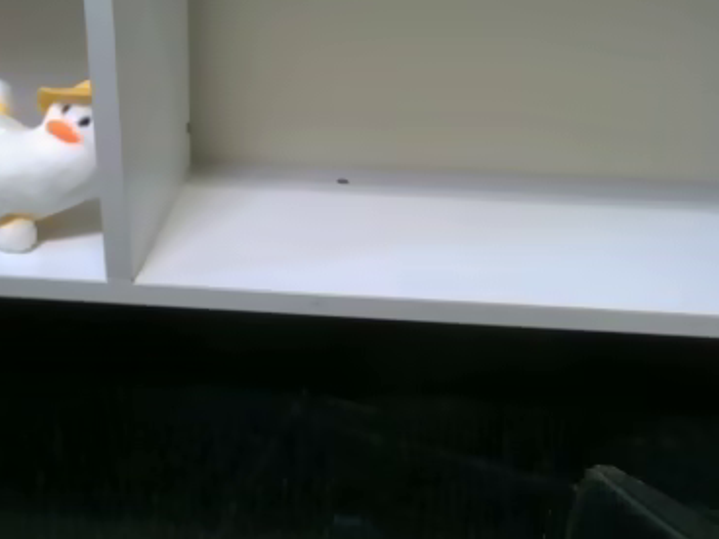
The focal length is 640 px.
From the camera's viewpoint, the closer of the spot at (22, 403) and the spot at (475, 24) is the spot at (22, 403).
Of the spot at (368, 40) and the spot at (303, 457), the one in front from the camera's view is the spot at (303, 457).
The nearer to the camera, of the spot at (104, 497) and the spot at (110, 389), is the spot at (104, 497).
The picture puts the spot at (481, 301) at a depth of 0.32 meters.
